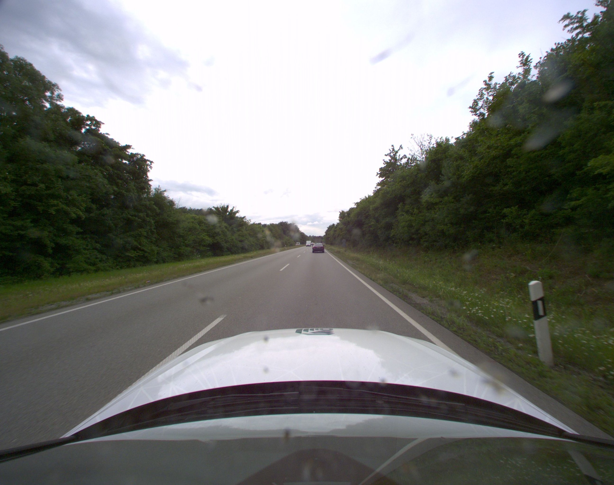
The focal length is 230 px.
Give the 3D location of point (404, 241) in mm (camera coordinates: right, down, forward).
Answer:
(8160, 29, 20197)

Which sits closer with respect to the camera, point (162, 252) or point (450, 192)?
point (450, 192)

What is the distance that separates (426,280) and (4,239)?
68.1 ft

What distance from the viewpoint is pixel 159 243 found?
2614cm

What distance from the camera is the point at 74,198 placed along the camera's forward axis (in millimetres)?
14239

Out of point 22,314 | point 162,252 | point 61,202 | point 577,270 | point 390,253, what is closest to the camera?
point 22,314

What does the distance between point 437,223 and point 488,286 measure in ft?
21.0

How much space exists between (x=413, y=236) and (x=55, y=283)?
2117 cm

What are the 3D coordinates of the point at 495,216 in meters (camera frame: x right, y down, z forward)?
(9.13, -1.21, 11.39)

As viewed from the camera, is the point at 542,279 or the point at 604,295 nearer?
the point at 604,295

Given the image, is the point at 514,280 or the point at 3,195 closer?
the point at 514,280

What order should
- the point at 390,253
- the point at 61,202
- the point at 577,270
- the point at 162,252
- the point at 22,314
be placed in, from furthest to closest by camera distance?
the point at 162,252, the point at 390,253, the point at 61,202, the point at 577,270, the point at 22,314

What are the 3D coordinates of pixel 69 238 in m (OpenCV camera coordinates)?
(-16.13, -0.19, 15.29)

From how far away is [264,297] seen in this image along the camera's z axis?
6.44 metres

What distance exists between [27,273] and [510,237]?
82.4ft

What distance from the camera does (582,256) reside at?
6672 millimetres

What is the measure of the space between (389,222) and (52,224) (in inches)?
964

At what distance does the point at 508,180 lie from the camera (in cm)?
903

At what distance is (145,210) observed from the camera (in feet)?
73.4

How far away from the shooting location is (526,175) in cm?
846

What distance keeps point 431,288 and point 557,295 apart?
2747 millimetres

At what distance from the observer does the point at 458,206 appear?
36.9 ft

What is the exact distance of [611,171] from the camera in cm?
576
